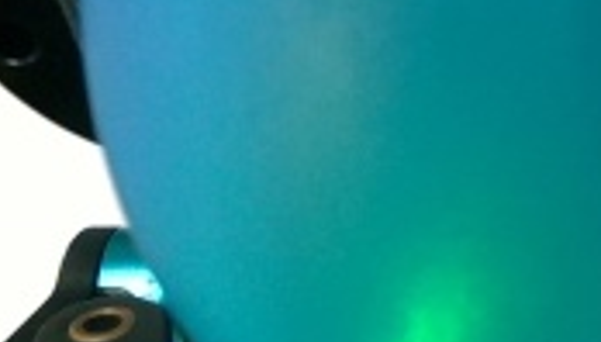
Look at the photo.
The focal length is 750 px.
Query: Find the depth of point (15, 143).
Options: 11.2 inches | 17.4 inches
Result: 11.2 inches
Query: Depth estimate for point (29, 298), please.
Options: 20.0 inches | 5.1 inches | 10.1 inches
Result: 10.1 inches
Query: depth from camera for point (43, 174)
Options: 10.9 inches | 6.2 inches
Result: 10.9 inches
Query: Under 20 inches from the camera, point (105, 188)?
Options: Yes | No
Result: Yes
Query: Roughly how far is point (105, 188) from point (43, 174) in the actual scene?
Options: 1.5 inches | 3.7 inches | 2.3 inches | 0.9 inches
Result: 0.9 inches
